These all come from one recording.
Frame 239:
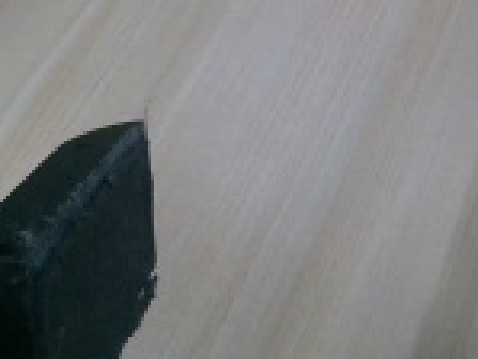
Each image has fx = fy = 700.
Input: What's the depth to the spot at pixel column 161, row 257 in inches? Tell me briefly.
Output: 6.6in.
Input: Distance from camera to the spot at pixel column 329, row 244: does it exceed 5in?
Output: Yep.
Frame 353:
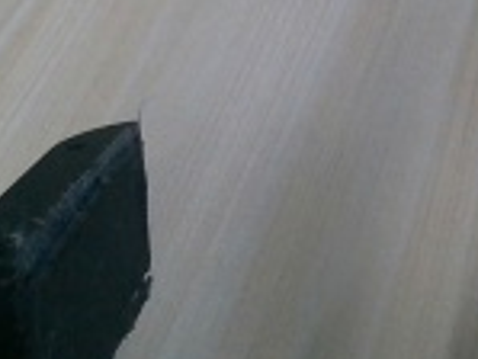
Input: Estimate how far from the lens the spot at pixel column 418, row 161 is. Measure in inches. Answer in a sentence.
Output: The spot at pixel column 418, row 161 sits about 6.1in away.
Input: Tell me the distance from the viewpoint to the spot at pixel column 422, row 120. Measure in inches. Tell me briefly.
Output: Close to 6.3in.
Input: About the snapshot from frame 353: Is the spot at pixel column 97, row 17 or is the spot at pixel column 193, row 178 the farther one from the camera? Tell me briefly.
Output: the spot at pixel column 97, row 17
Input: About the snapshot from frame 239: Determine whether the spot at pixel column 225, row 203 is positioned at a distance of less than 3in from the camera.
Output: Nope.
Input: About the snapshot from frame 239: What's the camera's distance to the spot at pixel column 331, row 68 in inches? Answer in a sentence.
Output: That's 7.4in.
